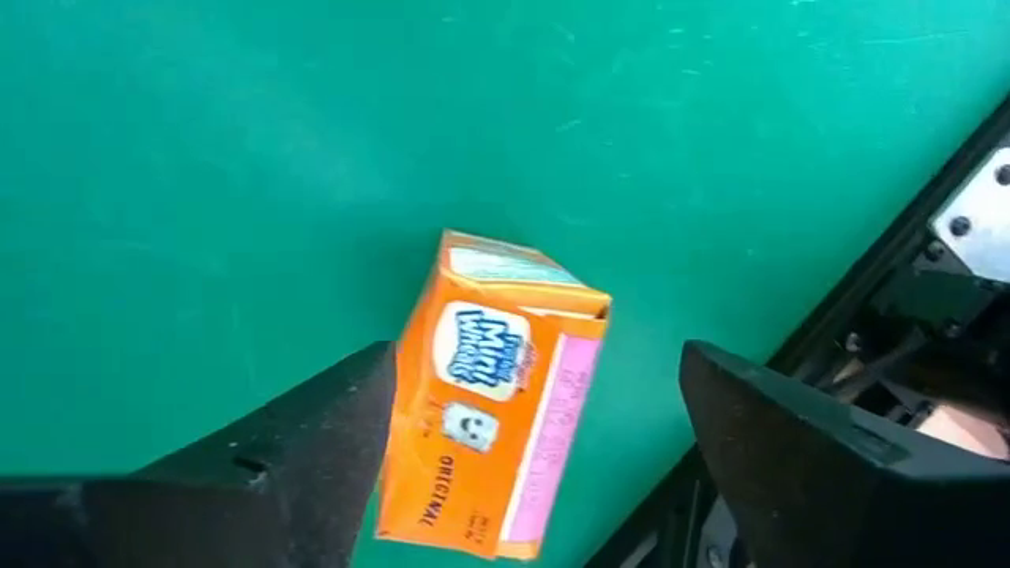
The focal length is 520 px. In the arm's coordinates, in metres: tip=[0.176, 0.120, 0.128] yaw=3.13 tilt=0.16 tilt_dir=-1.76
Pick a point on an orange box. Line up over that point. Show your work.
Orange box: at (502, 336)
Where the gripper would land: (546, 351)
Offset right in the image ≈ -0.010 m
Offset up in the image ≈ 0.004 m
Image right, in the arm's axes = (cos(yaw), sin(yaw)) = (cos(3.13), sin(3.13)) = (-1.000, 0.012)
Image up, in the arm's axes = (-sin(yaw), cos(yaw)) = (-0.012, -1.000)
Move = offset right · image right + offset up · image up = -0.010 · (-1.000, 0.012) + 0.004 · (-0.012, -1.000) = (0.010, -0.004) m
Goal = tip + move = (0.176, 0.120) + (0.010, -0.004) = (0.186, 0.116) m
Distance to move = √(0.010² + (-0.004)²) = 0.011 m
Lined up before moving (within 0.02 m)? 0.011 < 0.02, so yes
